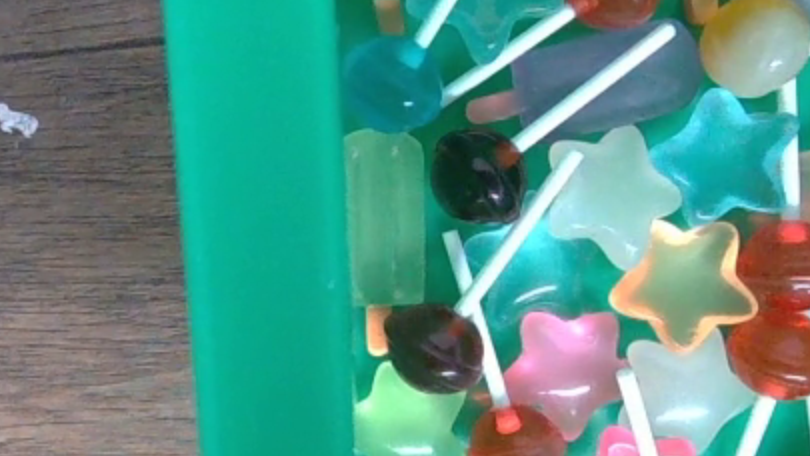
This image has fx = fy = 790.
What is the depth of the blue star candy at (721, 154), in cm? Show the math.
Real size ≈ 1.9 cm
Endpoints: (708, 220), (733, 94)
Size in pixels = sqrt((733 - 708)^2 + (220 - 94)^2) = 128 px
Depth = focal length * real size / size in pixels = 790 * 1.9 / 128 = 11.7 cm
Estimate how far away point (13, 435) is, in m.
0.13
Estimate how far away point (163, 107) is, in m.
0.12
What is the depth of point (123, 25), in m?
0.12
